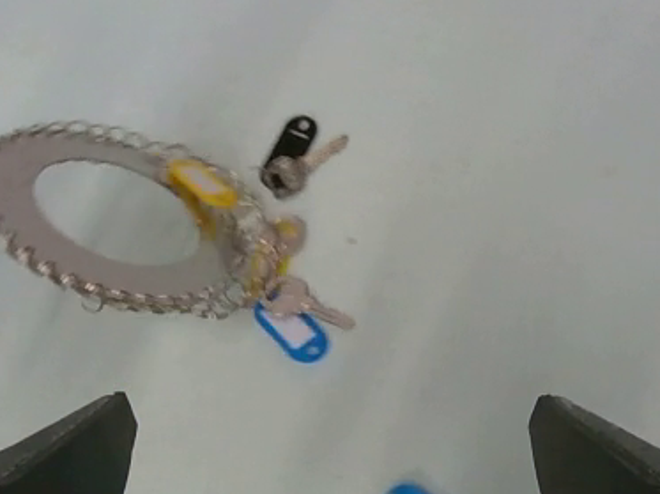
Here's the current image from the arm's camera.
Query: Taking horizontal pixel position as a number rising toward the right, does the blue key tag located at [299, 335] score lower than the yellow key tag located at [190, 176]?
Result: no
Query: Pick the item nearer the photo's right edge: the blue key tag located at [299, 335] or the yellow key tag located at [190, 176]?
Result: the blue key tag
